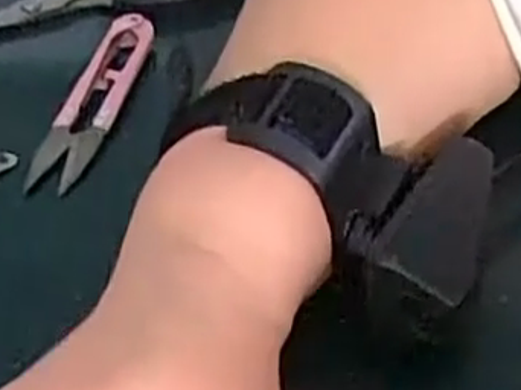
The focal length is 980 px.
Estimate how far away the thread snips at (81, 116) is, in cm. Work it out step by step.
Edge pixels: (134, 12), (29, 193)
Actual size: about 8.2 cm
Size in pixels = sqrt((134 - 29)^2 + (193 - 12)^2) = 209 px
Distance = focal length * actual size / size in pixels = 980 * 8.2 / 209 = 38.4 cm
